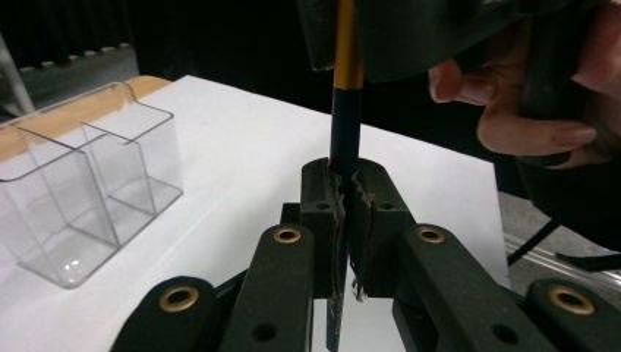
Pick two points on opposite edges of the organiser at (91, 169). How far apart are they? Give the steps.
Real size ≈ 12.0 cm
Edges: (59, 104), (114, 253)
Size in pixels = √((114 - 59)² + (253 - 104)²) = 159 px
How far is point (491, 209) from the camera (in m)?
0.36
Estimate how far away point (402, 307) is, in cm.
7.7
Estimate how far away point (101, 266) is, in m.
0.25
